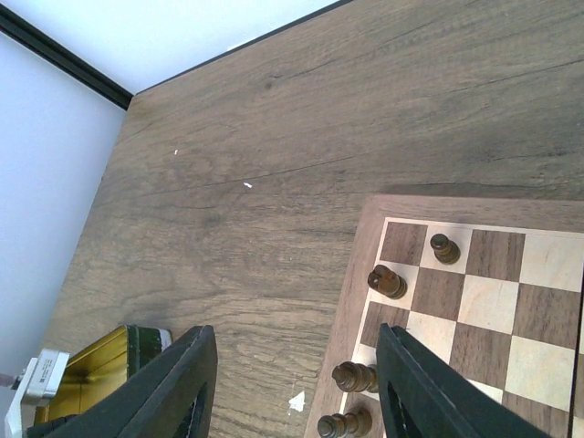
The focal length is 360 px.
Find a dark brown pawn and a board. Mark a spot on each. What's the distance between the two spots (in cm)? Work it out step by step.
Dark brown pawn: pixel (384, 280), depth ≈ 22.3 cm
Board: pixel (497, 314), depth ≈ 21.0 cm
Offset across the image ≈ 6.7 cm
Depth offset = 22.3 - 21.0 = 1.3 cm
Straight-line distance = sqrt(offset across the image^2 + depth offset^2) = sqrt(6.7^2 + 1.3^2) = 6.8 cm
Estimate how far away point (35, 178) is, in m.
0.630
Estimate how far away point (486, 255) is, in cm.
22.4
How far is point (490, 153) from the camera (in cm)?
27.2
